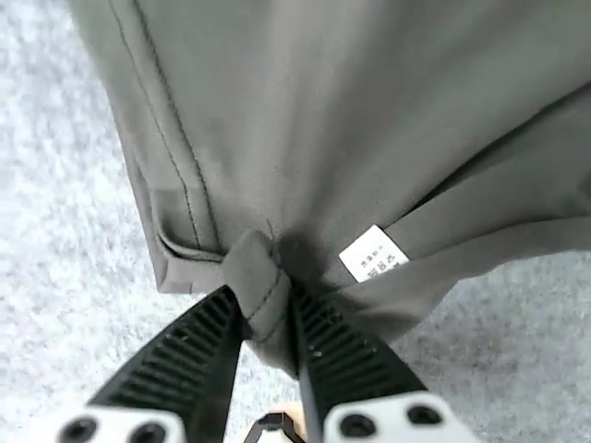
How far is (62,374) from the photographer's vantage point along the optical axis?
0.667ft

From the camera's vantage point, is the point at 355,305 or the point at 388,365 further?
the point at 355,305

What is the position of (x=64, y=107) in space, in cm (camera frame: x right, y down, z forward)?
(-8.1, -4.0, 15.5)

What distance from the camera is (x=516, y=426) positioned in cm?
20.8

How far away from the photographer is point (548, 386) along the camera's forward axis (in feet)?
0.651

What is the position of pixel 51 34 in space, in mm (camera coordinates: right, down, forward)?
(-81, -63, 146)

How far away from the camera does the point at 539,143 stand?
5.23 inches

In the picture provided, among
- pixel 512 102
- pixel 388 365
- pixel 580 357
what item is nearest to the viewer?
pixel 388 365

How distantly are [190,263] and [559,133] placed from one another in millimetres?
132

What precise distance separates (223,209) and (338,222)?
4.2 cm

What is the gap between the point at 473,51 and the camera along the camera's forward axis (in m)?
0.126

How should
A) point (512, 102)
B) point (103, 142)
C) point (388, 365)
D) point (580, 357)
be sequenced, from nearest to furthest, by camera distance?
point (388, 365) → point (512, 102) → point (103, 142) → point (580, 357)

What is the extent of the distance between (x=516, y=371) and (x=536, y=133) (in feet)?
0.393

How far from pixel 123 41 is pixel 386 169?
95mm

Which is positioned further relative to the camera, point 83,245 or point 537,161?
point 83,245

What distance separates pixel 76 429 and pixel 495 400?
0.640 feet

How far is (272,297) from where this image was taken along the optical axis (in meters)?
0.121

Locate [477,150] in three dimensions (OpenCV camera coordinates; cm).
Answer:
(6.1, -2.1, 13.4)

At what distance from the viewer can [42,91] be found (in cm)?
15.3

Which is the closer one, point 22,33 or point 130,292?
point 22,33

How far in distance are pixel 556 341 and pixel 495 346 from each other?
0.027 metres

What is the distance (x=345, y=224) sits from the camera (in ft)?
0.480

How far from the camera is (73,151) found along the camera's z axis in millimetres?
161
